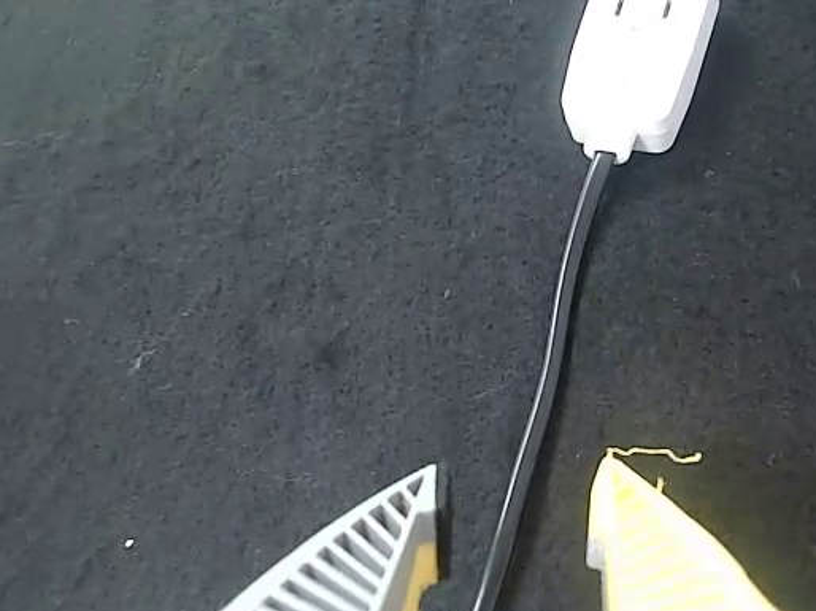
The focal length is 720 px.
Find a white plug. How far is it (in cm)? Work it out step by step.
Location: (638, 48)
Endpoints: (572, 54), (692, 90)
Span in pixels = √((692 - 572)² + (90 - 54)²) = 125 px
Actual span ≈ 3.1 cm
Distance from the camera = focal length × actual span / span in pixels = 720 × 3.1 / 125 = 17.9 cm
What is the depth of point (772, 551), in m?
0.148
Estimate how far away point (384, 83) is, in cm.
21.8
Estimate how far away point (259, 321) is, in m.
0.199
